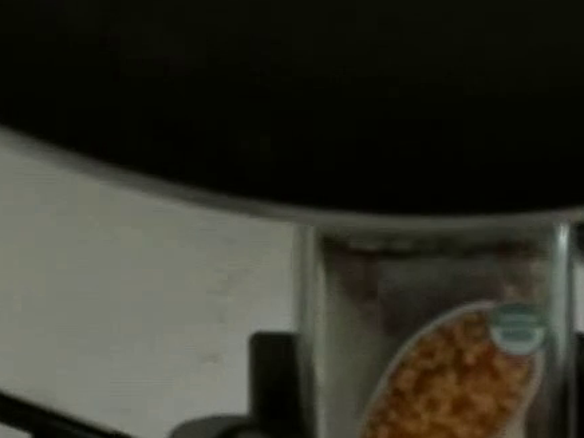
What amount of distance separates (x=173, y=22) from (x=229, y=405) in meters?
0.140

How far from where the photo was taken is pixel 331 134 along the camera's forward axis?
0.131 m

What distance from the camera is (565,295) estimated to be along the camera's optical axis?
0.503ft

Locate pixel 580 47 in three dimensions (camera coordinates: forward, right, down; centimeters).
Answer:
(14.3, 4.0, -2.4)

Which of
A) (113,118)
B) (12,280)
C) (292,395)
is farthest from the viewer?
(12,280)

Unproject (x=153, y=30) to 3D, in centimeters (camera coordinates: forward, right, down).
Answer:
(12.6, -1.8, -2.4)

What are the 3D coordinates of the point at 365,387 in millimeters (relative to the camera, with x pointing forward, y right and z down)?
(150, 11, 26)

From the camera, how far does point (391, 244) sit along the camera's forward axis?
0.152 meters

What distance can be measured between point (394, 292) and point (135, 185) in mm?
52

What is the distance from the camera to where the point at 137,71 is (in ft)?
0.402

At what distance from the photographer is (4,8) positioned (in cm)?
11.6

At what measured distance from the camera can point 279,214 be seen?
0.122 metres

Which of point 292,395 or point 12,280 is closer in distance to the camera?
point 292,395

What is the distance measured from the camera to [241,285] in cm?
22.7

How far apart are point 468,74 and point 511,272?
32 mm

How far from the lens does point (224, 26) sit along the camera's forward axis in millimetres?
130

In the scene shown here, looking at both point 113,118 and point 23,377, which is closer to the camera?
point 113,118

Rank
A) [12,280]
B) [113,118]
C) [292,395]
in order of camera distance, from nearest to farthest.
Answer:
[113,118] → [292,395] → [12,280]

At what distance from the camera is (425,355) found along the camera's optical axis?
150 millimetres

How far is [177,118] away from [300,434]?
4.9 cm

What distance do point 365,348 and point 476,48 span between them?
47mm

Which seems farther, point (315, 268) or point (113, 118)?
point (315, 268)
